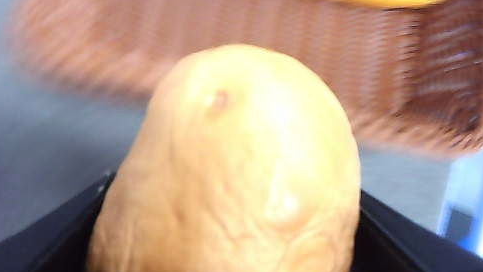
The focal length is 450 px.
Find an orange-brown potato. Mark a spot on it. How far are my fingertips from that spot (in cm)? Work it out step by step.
Where the fingertips would meet: pixel (219, 186), depth ≈ 13.3 cm
Orange-brown potato: pixel (228, 204), depth ≈ 7.8 cm
Forward = object depth - fingertip depth = 7.8 - 13.3 = -5.5 cm
Right of the fingertips ≈ 0.2 cm
Down from the fingertips ≈ -0.8 cm
Total distance = √(forward² + right² + down²) = √((-5.5)² + 0.2² + (-0.8)²) = 5.6 cm
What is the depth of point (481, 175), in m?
0.356
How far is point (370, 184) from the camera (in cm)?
36.3
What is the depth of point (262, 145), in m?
0.082
